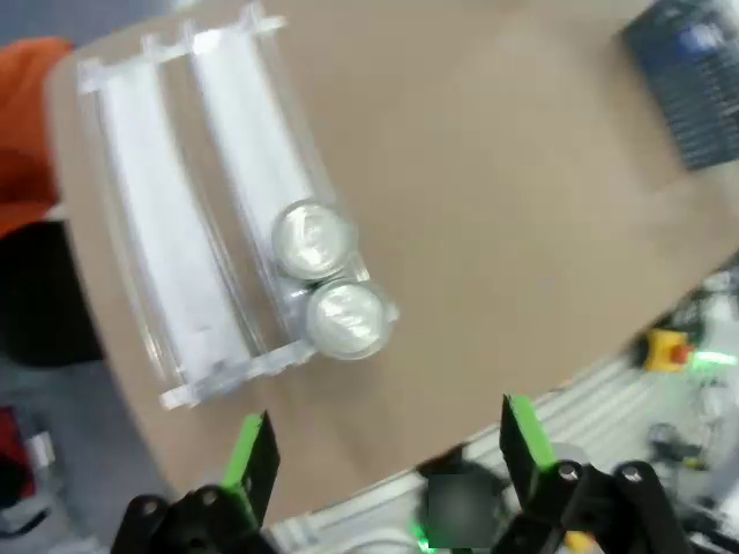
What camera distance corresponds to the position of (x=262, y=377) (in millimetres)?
395

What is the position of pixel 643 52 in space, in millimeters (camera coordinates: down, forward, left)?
(-422, 522, -455)

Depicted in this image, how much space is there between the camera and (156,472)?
1.17m

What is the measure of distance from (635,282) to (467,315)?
276 millimetres

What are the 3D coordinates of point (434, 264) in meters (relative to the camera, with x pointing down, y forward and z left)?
(-0.037, 0.441, -0.061)

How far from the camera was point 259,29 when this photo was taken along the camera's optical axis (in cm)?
40.4

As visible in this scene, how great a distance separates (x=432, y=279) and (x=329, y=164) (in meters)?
0.16

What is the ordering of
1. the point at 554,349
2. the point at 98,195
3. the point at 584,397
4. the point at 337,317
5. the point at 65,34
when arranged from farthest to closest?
the point at 65,34 → the point at 584,397 → the point at 554,349 → the point at 98,195 → the point at 337,317

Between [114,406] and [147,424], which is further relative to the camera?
[114,406]

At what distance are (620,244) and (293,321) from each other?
44.3 centimetres

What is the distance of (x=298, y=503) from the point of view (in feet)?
1.31

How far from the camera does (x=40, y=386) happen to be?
108.5 centimetres

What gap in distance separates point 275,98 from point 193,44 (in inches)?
4.99

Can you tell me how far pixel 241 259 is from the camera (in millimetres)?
392

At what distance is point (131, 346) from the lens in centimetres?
36.5

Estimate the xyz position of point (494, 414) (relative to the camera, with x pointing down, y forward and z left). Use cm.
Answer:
(13.2, 45.0, -13.3)

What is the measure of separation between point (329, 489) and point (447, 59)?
0.52 metres

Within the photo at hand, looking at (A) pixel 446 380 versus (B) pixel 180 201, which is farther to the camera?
(A) pixel 446 380

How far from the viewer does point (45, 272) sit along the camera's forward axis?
74.2cm

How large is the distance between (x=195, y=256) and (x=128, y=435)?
1125mm

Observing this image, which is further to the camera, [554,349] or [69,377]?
[69,377]

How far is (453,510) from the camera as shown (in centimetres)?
54.6

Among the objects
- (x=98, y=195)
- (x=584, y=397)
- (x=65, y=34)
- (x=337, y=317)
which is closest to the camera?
(x=337, y=317)
